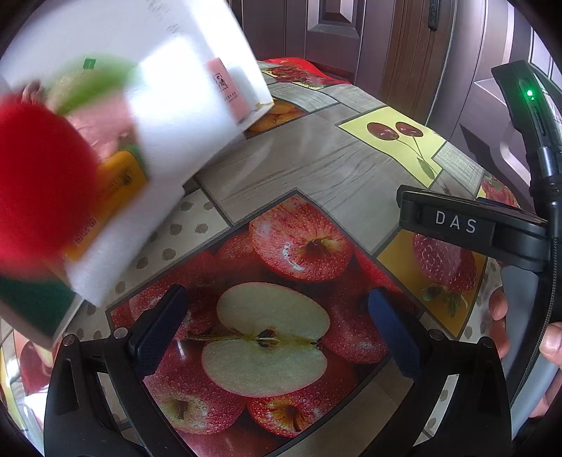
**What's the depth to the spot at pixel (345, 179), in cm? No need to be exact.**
around 16 cm

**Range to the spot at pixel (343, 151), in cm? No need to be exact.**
around 18 cm

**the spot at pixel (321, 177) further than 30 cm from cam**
no

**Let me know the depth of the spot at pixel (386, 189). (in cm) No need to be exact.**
around 16 cm

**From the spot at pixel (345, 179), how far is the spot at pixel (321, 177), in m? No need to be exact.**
around 0.02 m

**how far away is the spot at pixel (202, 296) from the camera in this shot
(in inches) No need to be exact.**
around 4 in

